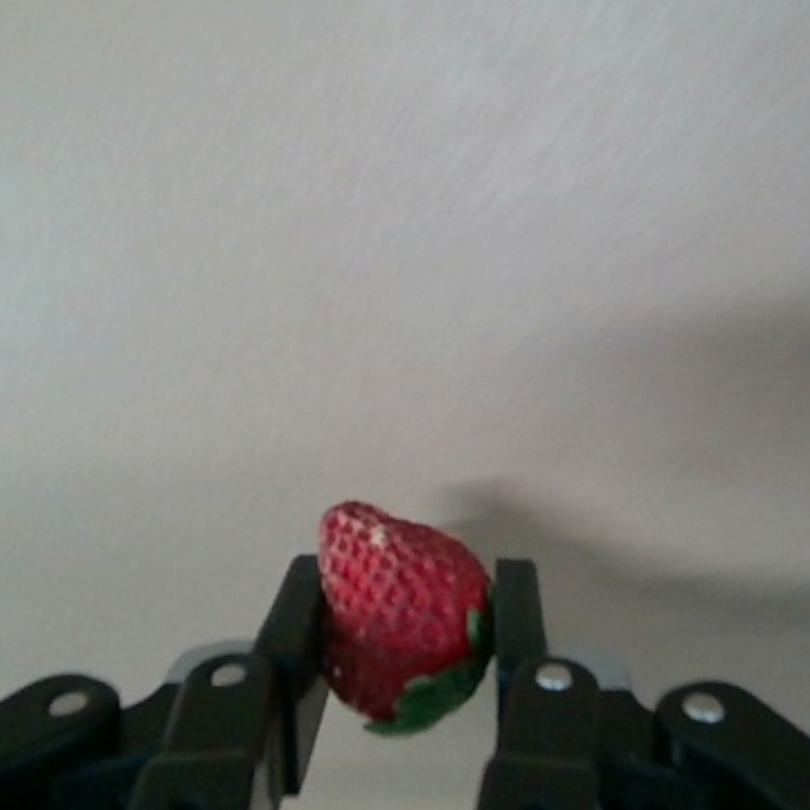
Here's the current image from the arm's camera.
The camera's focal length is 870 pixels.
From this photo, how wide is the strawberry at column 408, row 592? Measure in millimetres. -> 25
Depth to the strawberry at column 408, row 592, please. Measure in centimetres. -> 14
